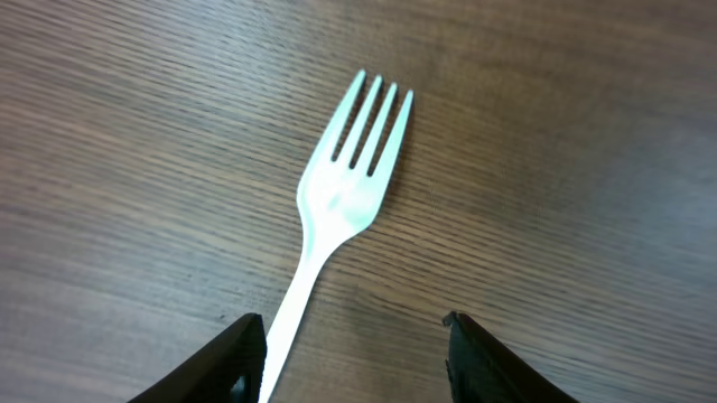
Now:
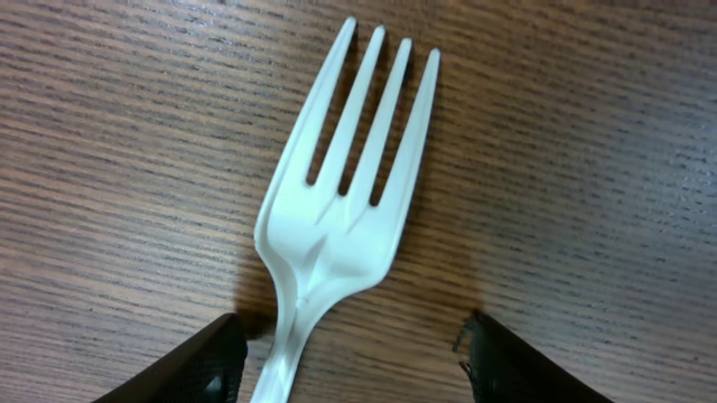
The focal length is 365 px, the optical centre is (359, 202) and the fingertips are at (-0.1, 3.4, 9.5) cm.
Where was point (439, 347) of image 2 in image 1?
[431, 293]
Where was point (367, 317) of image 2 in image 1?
[381, 267]
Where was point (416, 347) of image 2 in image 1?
[413, 292]
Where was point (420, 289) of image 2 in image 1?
[420, 247]
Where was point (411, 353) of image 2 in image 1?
[410, 296]
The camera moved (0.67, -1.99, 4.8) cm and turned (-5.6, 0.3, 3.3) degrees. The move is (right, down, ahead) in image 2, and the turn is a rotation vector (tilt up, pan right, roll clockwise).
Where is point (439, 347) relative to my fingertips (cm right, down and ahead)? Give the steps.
Same point in image 1: (431, 293)
Lens distortion: small
Without the rotation = (431, 293) rotated by (5.6, -0.3, -3.3) degrees = (432, 252)
Parallax in y = 252 − 347 = -95 px
Pixels from centre = 252 − 202 = 50 px
Depth = (focal length × move down − pixels from centre × move ahead) / parallax = (365 × (-1.99) − 50 × 4.8) / (-95) = (-726.35 − 240) / (-95) = -966.35 / (-95) = 10.2 cm
Right of the camera = (x − centre x) × depth / focal length = (439 − 359) × 10.2 / 365 = 2.2 cm
Down from the camera = (y − centre y) × depth / focal length = (347 − 202) × 10.2 / 365 = 4.1 cm
From the fingertips = (right, down, depth) − fingertips = (2.2, 4.1, 10.2) − (-0.1, 3.4, 9.5) = (2.3, 0.7, 0.7) cm
Would closing now pinch that exact spot? maybe
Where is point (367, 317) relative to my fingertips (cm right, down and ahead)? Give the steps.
Same point in image 1: (381, 267)
Lens distortion: small
Without the rotation = (381, 267) rotated by (5.6, -0.3, -3.3) degrees = (381, 229)
Parallax in y = 229 − 317 = -88 px
Pixels from centre = 229 − 202 = 27 px
Depth = (focal length × move down − pixels from centre × move ahead) / parallax = (365 × (-1.99) − 27 × 4.8) / (-88) = (-726.35 − 129.6) / (-88) = -855.95 / (-88) = 9.7 cm
Right of the camera = (x − centre x) × depth / focal length = (367 − 359) × 9.7 / 365 = 0.2 cm
Down from the camera = (y − centre y) × depth / focal length = (317 − 202) × 9.7 / 365 = 3.1 cm
From the fingertips = (right, down, depth) − fingertips = (0.2, 3.1, 9.7) − (-0.1, 3.4, 9.5) = (0.3, -0.3, 0.2) cm
Would closing now pinch that exact spot? yes
